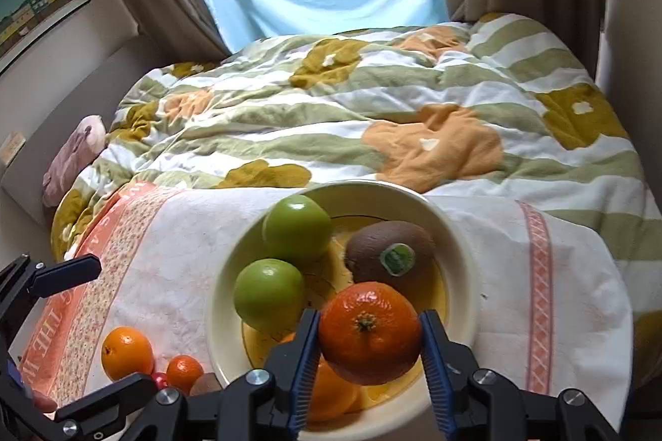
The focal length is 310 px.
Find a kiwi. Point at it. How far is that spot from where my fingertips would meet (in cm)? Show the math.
Where the fingertips would meet: at (371, 325), depth ≈ 12.9 cm
Kiwi: at (391, 252), depth ≈ 19.3 cm
Ahead = object depth - fingertip depth = 19.3 - 12.9 = 6.4 cm
Right of the fingertips ≈ 1.3 cm
Down from the fingertips ≈ -2.9 cm
Distance = √(ahead² + right² + down²) = √(6.4² + 1.3² + (-2.9)²) = 7.1 cm
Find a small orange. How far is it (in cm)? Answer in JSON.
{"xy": [185, 370], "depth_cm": 19.4}
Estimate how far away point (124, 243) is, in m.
0.34
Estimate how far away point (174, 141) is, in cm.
84.8
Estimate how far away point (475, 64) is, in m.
0.61
